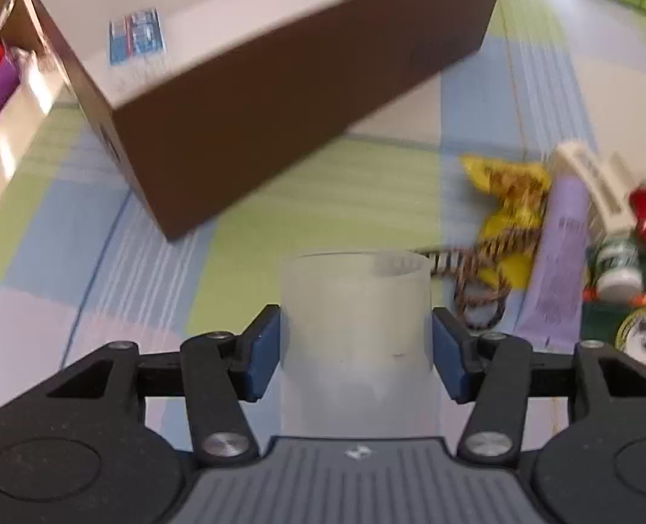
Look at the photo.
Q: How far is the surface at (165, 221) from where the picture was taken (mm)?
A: Roughly 256mm.
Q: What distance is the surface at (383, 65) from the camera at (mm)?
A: Roughly 293mm.
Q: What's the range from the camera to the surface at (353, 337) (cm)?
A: Roughly 13cm.
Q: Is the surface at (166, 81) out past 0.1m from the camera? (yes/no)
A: Yes.
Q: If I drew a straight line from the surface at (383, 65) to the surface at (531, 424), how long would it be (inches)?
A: Roughly 10in.
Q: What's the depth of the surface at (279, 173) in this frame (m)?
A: Roughly 0.31m.
